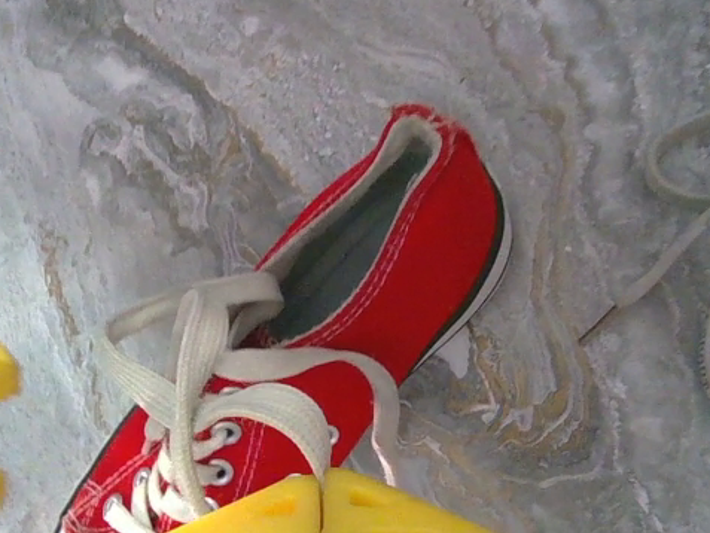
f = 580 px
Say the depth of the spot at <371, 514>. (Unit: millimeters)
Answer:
Around 76 mm.
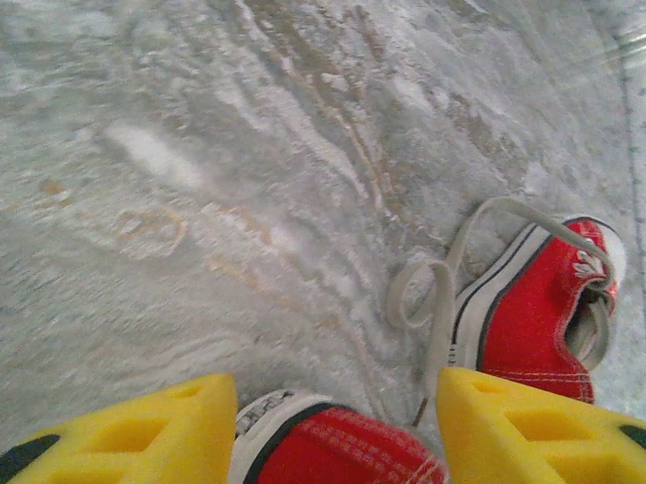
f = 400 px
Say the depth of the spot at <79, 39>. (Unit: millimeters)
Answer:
Around 121 mm.
